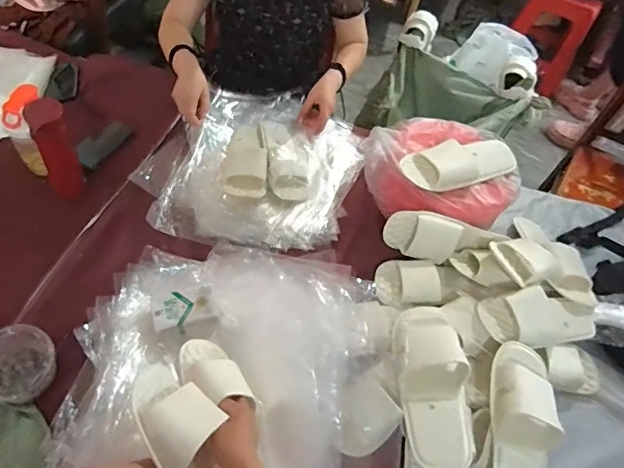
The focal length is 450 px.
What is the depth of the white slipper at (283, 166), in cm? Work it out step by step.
Edges: (284, 125), (294, 201)
Physical span across the view ~ 17.9 cm
Span in pixels = sqrt((294 - 284)**2 + (201 - 125)**2) = 77 px
Distance = focal length * physical span / span in pixels = 450 * 17.9 / 77 = 104.6 cm
